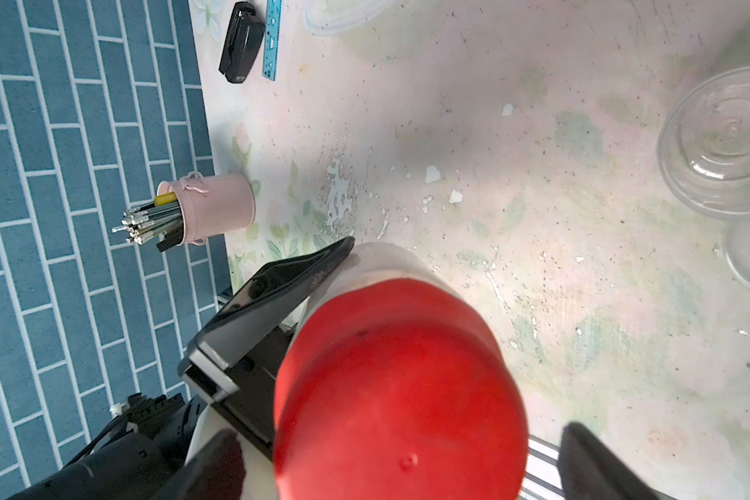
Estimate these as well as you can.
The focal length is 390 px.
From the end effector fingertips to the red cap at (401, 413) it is 1 cm.
